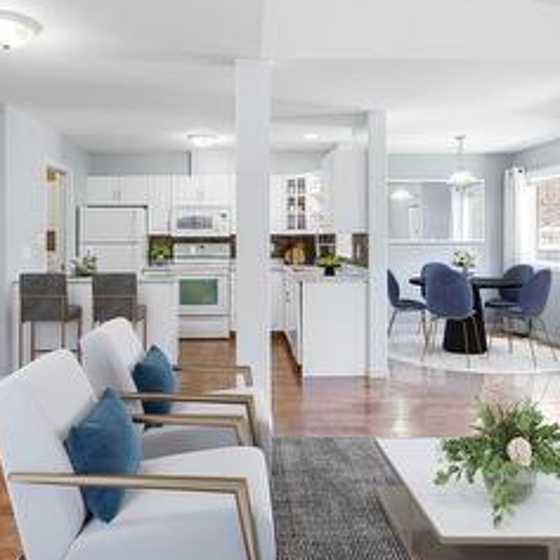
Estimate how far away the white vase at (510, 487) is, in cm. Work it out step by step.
Edge pixels: (483, 487), (536, 482)
Real size: about 18.5 cm
Size in the image = sqrt((536 - 483)^2 + (487 - 482)^2) = 53 px
Focal length: about 680 px
Depth = focal length * real size / size in the image = 680 * 18.5 / 53 = 237.4 cm
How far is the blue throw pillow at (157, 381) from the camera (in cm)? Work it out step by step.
Edge pixels: (146, 349), (168, 413)
Real size: about 32.1 cm
Size in the image = sqrt((168 - 146)^2 + (413 - 349)^2) = 68 px
Depth = focal length * real size / size in the image = 680 * 32.1 / 68 = 321.0 cm
